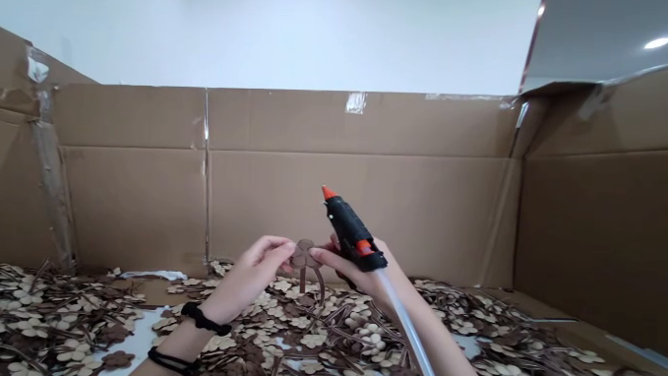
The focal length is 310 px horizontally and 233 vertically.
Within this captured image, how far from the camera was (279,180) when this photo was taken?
748mm

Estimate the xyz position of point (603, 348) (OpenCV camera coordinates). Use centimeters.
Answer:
(44.9, 36.9, 58.4)

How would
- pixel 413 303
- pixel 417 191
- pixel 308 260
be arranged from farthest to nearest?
pixel 417 191 → pixel 308 260 → pixel 413 303

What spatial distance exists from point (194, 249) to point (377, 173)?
1.710 feet

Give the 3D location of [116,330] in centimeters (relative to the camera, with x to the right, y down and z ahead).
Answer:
(-36.4, 31.8, 41.5)

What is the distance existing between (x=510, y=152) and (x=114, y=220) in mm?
982

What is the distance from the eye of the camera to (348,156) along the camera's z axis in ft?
2.540

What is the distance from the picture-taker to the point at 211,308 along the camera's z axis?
24.6cm

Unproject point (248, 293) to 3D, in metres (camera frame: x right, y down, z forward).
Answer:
(-0.079, 0.130, 0.262)

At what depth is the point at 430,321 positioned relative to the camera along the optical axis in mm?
279

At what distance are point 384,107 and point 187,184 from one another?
1.682 feet

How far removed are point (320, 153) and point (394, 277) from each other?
519mm

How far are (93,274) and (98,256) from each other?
0.069 m

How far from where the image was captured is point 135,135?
26.30 inches

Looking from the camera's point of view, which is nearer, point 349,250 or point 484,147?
point 349,250

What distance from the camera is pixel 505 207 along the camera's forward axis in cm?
87.2

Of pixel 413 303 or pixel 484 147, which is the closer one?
pixel 413 303

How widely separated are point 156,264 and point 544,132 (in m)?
1.002

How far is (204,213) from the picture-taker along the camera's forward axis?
0.718 m

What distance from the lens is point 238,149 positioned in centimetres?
71.7

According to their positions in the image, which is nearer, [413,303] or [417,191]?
[413,303]

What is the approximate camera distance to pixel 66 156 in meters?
0.636

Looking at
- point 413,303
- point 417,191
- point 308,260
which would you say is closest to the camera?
point 413,303
